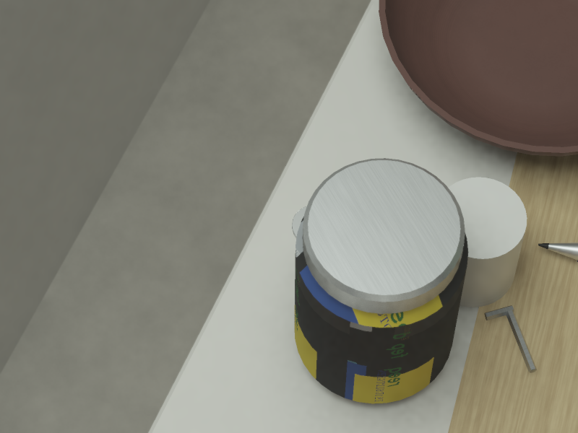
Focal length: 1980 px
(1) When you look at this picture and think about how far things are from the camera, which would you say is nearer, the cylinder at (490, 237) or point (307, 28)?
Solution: the cylinder at (490, 237)
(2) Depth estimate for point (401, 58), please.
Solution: roughly 912 mm
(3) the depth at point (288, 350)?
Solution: roughly 879 mm
